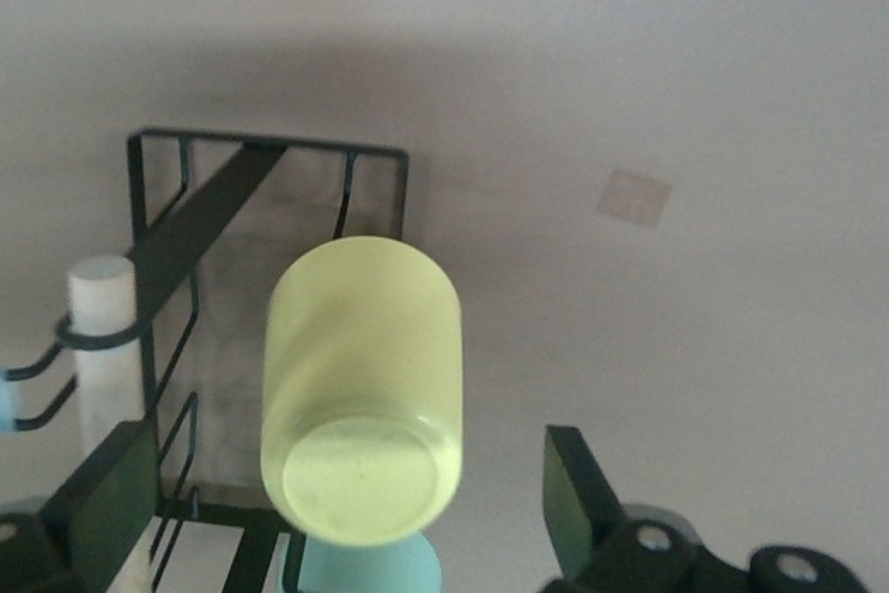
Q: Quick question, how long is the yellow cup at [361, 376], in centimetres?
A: 10.3 cm, roughly.
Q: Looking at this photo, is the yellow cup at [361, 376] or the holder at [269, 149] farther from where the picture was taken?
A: Farther: the holder
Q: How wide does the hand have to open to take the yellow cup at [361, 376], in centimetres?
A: Something like 6.5 cm.
